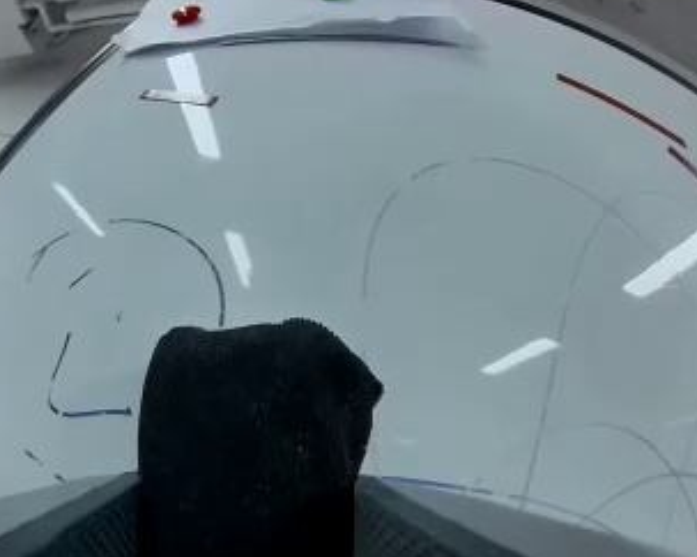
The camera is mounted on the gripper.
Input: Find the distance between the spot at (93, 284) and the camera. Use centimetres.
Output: around 13.8 centimetres
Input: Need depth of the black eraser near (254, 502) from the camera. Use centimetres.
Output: around 7.5 centimetres
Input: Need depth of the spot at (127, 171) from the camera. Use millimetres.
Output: around 174 millimetres
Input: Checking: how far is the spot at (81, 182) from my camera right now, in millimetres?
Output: around 168 millimetres
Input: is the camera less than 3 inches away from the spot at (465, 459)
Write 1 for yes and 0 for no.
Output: 0
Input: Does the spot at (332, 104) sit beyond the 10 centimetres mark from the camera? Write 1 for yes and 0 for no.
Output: 1
